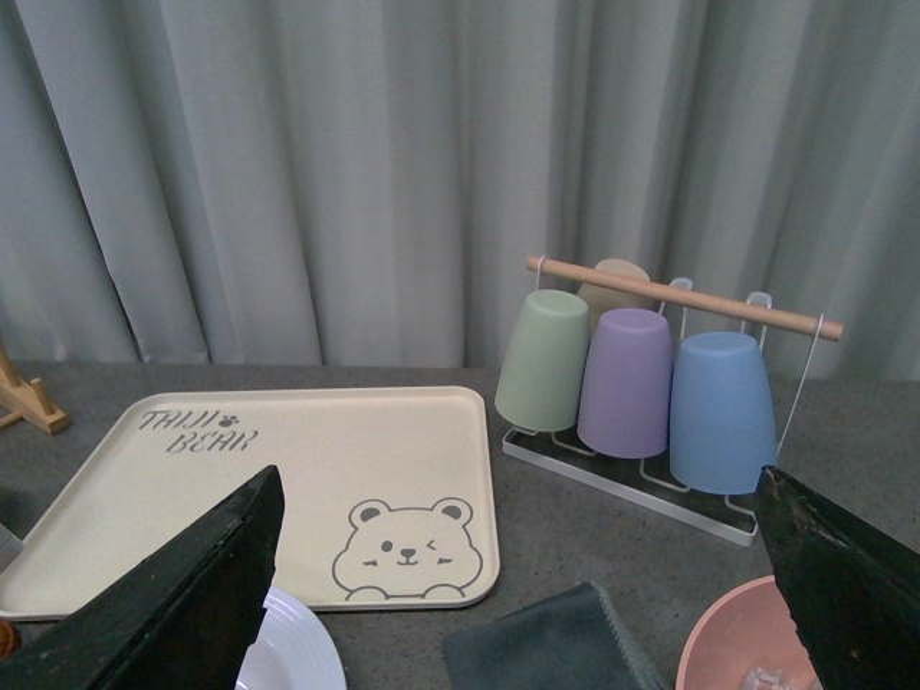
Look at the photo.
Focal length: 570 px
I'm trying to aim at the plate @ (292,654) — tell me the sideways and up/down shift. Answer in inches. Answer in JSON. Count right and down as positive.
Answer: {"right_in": -4.5, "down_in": 10.8}
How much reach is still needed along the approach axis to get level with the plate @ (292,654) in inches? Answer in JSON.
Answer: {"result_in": 5.4}
